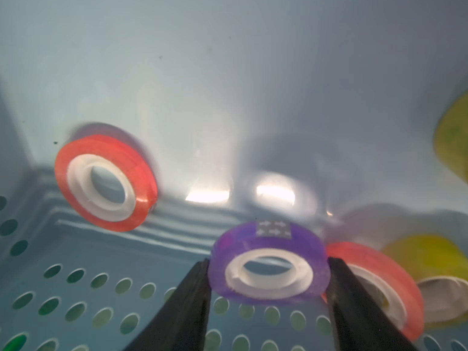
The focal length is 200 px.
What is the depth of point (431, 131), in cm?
8.7
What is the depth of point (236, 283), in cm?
9.1
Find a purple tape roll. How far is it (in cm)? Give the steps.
Pixel: (276, 239)
Opposite edges: (210, 261), (327, 263)
Size in the image = sqrt((327 - 210)^2 + (263 - 261)^2) = 117 px
Real size ≈ 4.6 cm
Depth = focal length * real size / size in the image = 200 * 4.6 / 117 = 7.9 cm
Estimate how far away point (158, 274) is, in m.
0.117
